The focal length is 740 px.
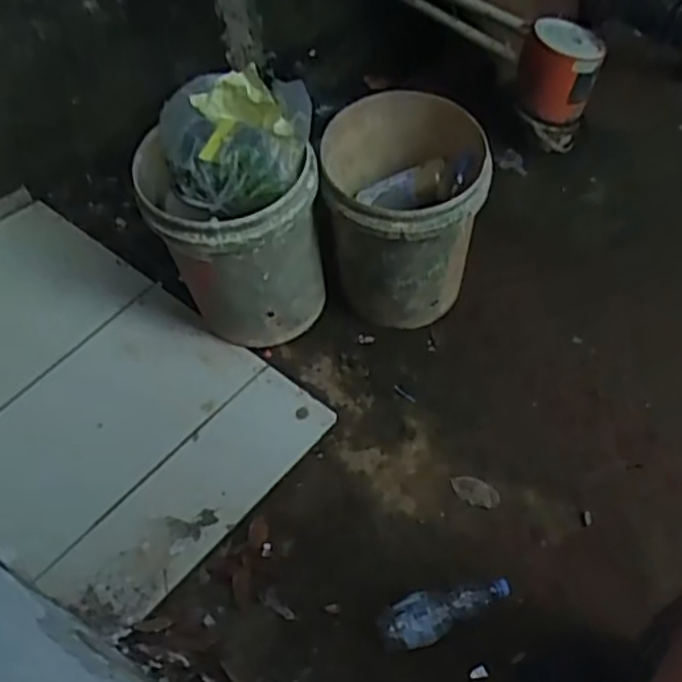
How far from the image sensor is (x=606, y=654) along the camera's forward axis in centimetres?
121.7

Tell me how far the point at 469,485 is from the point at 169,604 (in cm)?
60.3

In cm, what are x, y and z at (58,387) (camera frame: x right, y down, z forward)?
(-56.9, 10.0, 154.0)

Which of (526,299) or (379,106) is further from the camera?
(526,299)

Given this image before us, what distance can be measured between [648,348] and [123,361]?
3.811 feet

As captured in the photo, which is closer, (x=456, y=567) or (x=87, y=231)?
(x=456, y=567)

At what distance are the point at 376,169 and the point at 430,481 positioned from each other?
0.670m

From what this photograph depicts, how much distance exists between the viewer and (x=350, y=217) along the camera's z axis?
1363mm

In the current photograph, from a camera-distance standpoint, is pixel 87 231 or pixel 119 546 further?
pixel 87 231

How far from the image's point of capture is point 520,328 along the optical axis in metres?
1.671

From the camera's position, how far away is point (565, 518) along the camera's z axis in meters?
1.380

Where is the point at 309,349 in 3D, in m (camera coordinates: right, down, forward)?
(-0.066, 0.022, 1.629)

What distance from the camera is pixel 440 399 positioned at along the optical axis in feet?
5.104

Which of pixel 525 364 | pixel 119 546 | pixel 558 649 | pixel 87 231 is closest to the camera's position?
pixel 558 649

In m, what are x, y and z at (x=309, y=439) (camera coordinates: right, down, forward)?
(-0.062, 0.204, 1.502)

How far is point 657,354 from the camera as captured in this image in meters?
1.644

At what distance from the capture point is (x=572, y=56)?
1811 millimetres

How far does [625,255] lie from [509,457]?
2.432ft

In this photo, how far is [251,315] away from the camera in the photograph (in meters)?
1.533

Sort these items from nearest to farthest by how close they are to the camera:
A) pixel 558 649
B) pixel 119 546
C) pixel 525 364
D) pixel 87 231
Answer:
1. pixel 558 649
2. pixel 119 546
3. pixel 525 364
4. pixel 87 231

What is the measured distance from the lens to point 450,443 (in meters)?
1.492

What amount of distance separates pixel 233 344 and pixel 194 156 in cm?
51.6

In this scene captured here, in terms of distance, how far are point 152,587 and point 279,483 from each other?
0.300 meters
